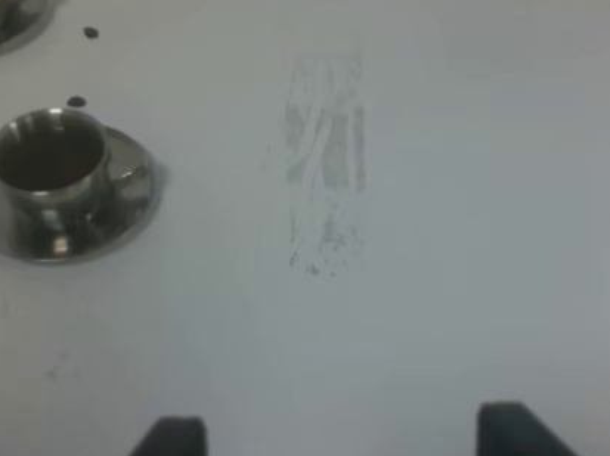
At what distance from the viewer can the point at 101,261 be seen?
43.1 centimetres

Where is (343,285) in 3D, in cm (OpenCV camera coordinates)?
(1.8, 2.8, 42.9)

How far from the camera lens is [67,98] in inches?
19.81

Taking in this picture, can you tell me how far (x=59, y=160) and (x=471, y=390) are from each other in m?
0.227

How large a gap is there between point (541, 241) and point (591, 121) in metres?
0.096

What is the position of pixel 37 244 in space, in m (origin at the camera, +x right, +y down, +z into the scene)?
(-0.126, 0.008, 0.425)

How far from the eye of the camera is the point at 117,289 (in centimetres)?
42.1

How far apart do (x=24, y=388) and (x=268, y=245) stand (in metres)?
0.131

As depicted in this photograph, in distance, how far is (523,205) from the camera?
465mm

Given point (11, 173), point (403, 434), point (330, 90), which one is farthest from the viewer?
point (330, 90)

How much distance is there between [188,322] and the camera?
0.412 metres

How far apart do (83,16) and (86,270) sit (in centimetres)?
19.2

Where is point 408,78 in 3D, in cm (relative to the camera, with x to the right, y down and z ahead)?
(6.0, -8.7, 52.5)

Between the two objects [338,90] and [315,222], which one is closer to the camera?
[315,222]

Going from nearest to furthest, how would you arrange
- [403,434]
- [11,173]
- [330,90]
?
[403,434]
[11,173]
[330,90]

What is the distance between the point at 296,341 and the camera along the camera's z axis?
408 millimetres

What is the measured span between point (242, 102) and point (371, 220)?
0.109m

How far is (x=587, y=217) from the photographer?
462 millimetres

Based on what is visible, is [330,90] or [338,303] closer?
[338,303]

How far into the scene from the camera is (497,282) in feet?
1.426

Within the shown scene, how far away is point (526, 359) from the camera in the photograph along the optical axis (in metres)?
0.408

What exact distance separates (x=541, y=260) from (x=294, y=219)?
4.87 inches
